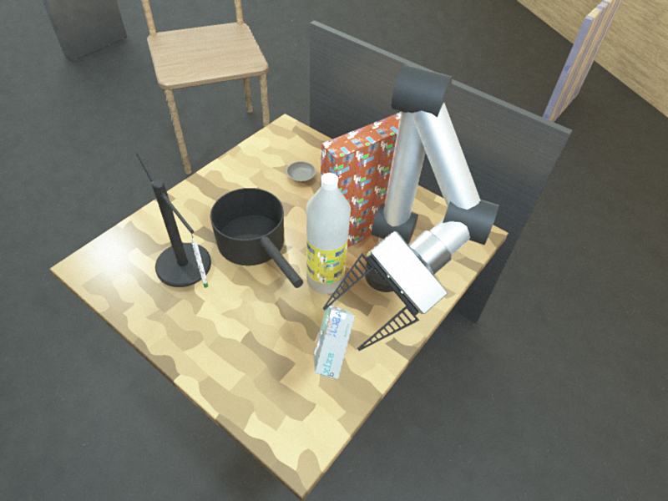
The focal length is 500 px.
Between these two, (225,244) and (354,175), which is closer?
(354,175)

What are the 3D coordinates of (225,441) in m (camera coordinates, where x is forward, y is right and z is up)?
(1.508, -0.329, -0.580)

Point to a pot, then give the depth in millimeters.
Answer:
[251,222], 1259 millimeters

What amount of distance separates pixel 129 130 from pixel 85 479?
1.64 m

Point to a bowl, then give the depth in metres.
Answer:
(301, 171), 1.389 metres

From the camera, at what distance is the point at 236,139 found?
7.972 ft

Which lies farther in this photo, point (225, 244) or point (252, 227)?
point (252, 227)

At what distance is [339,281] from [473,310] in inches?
32.44

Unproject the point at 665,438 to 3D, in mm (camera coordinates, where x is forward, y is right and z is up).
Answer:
(1566, 1045, -594)

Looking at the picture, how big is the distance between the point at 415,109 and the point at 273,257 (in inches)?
17.59

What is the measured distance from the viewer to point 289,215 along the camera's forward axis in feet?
4.22

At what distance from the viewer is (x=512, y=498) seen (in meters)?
1.44

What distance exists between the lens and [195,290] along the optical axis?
44.26 inches

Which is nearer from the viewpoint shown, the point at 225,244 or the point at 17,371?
the point at 225,244

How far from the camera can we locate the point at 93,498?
54.86 inches

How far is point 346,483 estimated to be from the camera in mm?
1446

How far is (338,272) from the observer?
1087mm

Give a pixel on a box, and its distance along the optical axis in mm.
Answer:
[332,341], 732 mm

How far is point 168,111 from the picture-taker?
255.5 centimetres

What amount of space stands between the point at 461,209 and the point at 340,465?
98.3 cm

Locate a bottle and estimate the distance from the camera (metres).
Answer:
[326, 236], 0.981 metres
